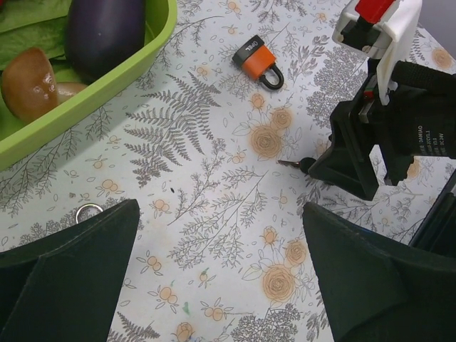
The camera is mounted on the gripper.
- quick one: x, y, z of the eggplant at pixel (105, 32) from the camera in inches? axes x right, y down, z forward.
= (-4.3, -5.2, 10.2)
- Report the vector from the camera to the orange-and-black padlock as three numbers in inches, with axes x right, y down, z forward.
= (1.6, -5.9, 14.0)
